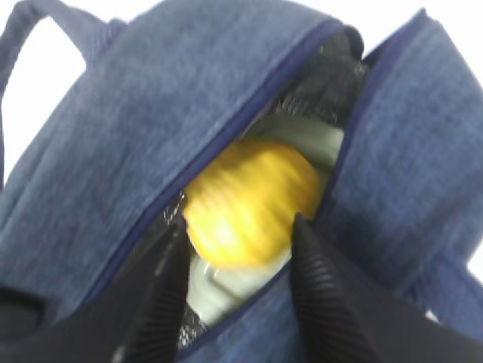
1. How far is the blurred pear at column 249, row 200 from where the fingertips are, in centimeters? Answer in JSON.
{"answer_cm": 1.5}
